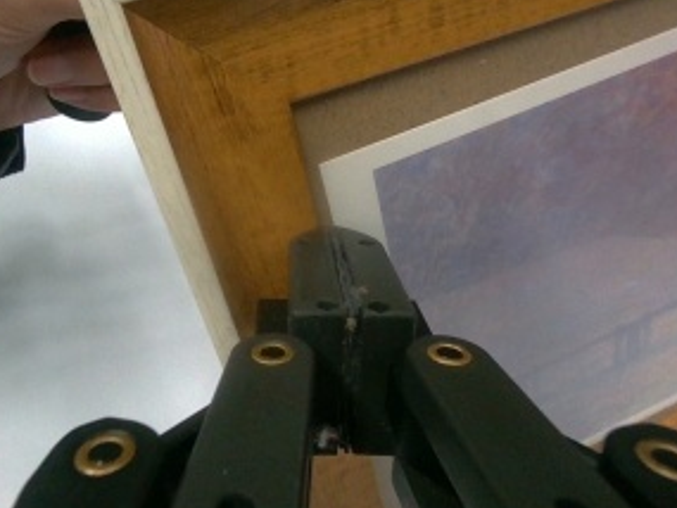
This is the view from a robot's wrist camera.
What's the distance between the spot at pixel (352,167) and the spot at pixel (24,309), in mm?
221 mm
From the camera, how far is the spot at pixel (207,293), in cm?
9.6 cm
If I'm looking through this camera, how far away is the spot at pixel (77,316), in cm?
25.1 cm
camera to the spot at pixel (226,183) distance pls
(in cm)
10.0 cm
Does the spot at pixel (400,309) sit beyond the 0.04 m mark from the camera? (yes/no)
yes
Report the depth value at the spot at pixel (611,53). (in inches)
5.3 in
